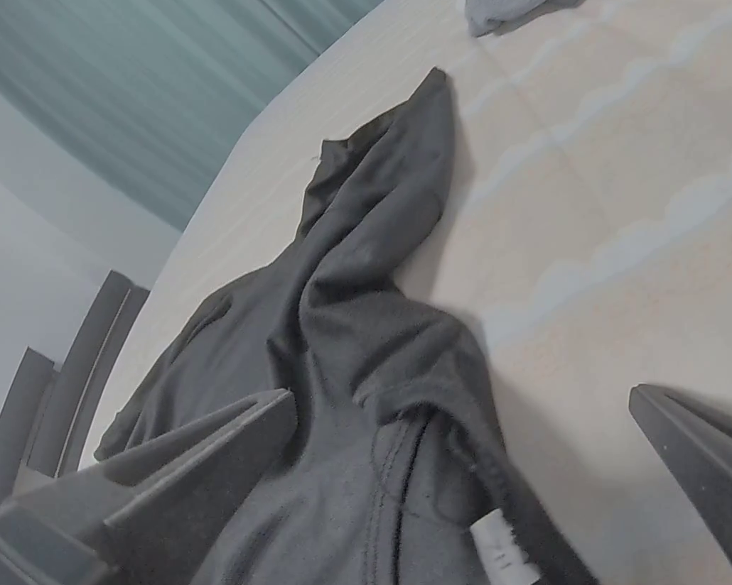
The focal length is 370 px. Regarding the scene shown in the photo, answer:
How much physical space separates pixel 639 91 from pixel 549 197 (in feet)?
0.219

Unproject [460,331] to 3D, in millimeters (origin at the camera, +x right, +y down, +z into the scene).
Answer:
(34, 15, 133)

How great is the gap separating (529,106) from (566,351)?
13.8 cm

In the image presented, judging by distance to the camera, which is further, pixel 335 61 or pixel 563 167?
pixel 335 61

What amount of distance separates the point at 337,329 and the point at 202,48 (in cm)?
183.3

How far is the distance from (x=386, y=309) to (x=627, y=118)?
0.425 feet

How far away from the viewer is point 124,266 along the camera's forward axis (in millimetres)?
2187

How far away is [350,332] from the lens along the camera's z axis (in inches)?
5.82

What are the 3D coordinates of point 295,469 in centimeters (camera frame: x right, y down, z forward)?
(-3.4, 8.2, 17.0)

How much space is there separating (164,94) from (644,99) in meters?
2.117

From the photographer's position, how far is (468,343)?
0.129 m

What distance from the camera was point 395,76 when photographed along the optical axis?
1.177 feet

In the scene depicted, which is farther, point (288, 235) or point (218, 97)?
point (218, 97)

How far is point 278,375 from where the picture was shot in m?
0.191

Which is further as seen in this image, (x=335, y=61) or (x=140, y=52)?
(x=140, y=52)

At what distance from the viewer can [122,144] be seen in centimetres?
192.4

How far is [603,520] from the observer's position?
0.078m

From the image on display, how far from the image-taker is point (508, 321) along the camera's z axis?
127mm

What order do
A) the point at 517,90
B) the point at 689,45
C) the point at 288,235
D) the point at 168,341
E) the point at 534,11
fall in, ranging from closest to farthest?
the point at 689,45, the point at 517,90, the point at 534,11, the point at 288,235, the point at 168,341

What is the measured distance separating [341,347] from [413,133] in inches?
5.66

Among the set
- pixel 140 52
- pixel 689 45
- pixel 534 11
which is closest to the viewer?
pixel 689 45

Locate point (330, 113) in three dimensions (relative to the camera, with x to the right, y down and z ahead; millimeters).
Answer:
(-56, -239, 470)

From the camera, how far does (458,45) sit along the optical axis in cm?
27.9
